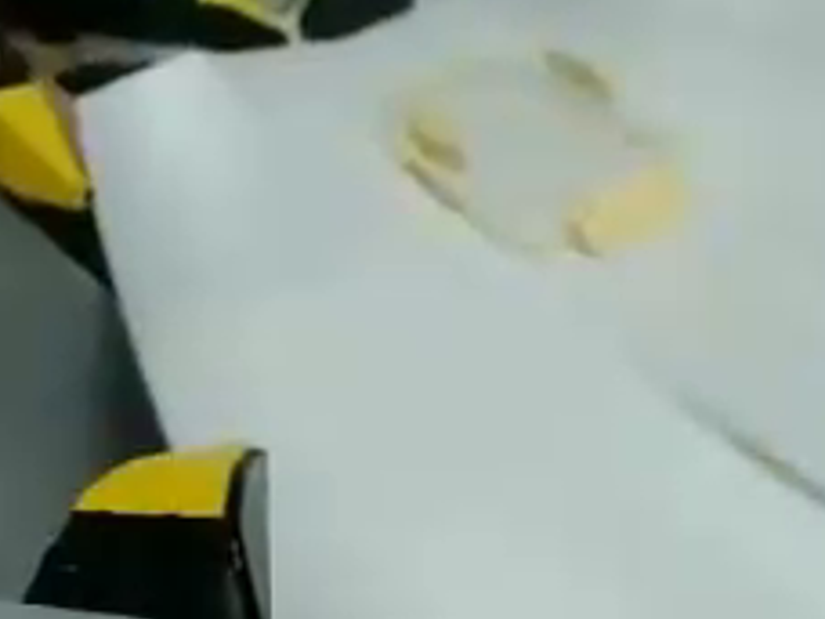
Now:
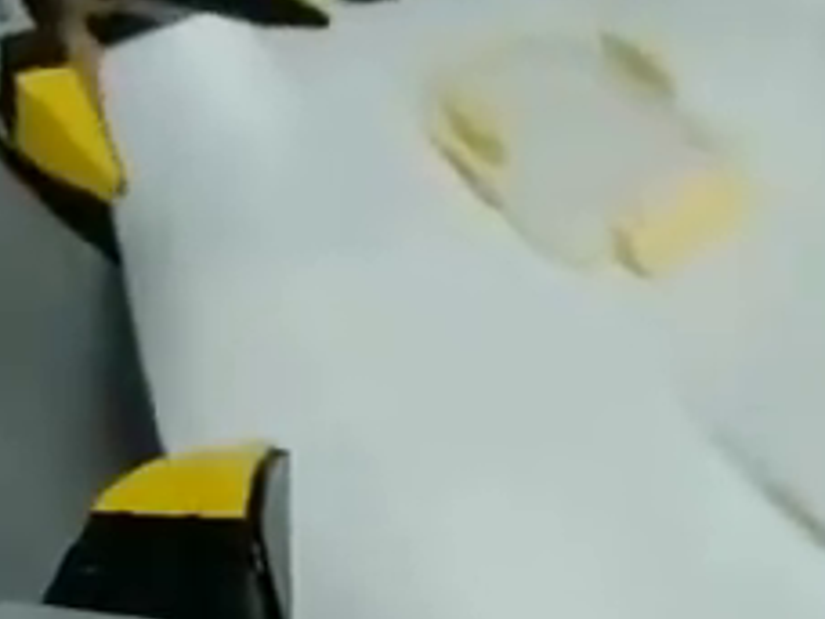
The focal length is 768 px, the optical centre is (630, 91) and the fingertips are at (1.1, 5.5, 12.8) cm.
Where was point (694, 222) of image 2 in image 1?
[644, 213]
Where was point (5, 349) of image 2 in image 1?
[11, 366]
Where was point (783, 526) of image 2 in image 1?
[752, 472]
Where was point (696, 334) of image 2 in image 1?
[651, 308]
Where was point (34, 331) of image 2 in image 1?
[38, 351]
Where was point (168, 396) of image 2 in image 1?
[165, 398]
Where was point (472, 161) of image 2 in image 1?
[433, 170]
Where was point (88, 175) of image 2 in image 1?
[58, 190]
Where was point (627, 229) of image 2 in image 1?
[580, 221]
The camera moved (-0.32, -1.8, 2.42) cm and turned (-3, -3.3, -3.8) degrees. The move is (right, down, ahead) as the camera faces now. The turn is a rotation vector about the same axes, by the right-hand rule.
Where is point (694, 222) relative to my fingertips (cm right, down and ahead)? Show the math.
Same point in image 1: (644, 213)
Lens distortion: small
Corrected for the turn = (644, 213) rotated by (3, 3.3, 3.8) degrees = (681, 174)
Shift in y = 174 - 222 = -48 px
Pixels from centre = 174 - 91 = 83 px
Depth = (focal length * move down - pixels from centre * move ahead) / shift = (768 * (-1.8) - 83 * 2.42) / (-48) = (-1382.4 - 200.86) / (-48) = -1583.26 / (-48) = 33.0 cm
Right of the camera = (x - centre x) * depth / focal length = (694 - 630) * 33.0 / 768 = 2.8 cm
Down from the camera = (y - centre y) * depth / focal length = (222 - 91) * 33.0 / 768 = 5.6 cm
From the fingertips = (right, down, depth) - fingertips = (2.8, 5.6, 33.0) - (1.1, 5.5, 12.8) = (1.7, 0.1, 20.2) cm
Would closing now pinch that exact spot? no
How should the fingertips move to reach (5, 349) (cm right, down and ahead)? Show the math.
Same point in image 1: (11, 366)
Lens distortion: too large to triangulate
Estimated depth ~ 20.4 cm
Right of the camera ~ -23.4 cm
Down from the camera ~ 9.7 cm
From the fingertips = (right, down, depth) - fingertips = (-23.4, 9.7, 20.4) - (1.1, 5.5, 12.8) = (-24.5, 4.2, 7.6) cm
Would closing now pinch that exact spot? no
